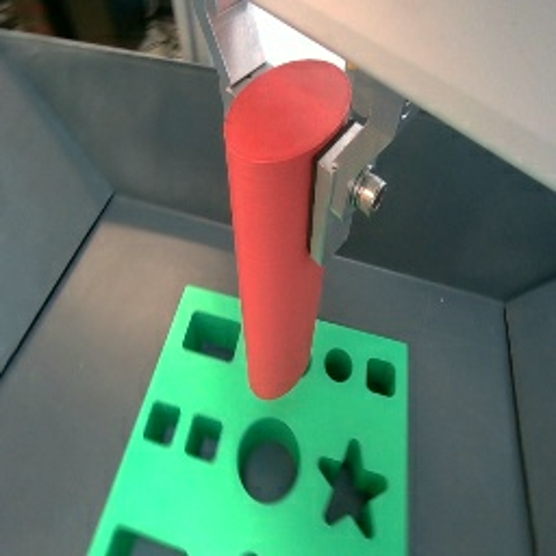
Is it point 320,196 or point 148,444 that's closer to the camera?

point 320,196

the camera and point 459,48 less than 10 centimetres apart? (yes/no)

Yes.

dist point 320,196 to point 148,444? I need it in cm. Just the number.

24.3

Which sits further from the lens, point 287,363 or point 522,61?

point 287,363

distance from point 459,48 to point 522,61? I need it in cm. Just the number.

1.1

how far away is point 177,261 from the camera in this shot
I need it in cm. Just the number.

43.6

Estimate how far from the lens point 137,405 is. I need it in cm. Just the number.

34.9

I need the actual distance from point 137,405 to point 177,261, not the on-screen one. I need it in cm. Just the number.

14.4

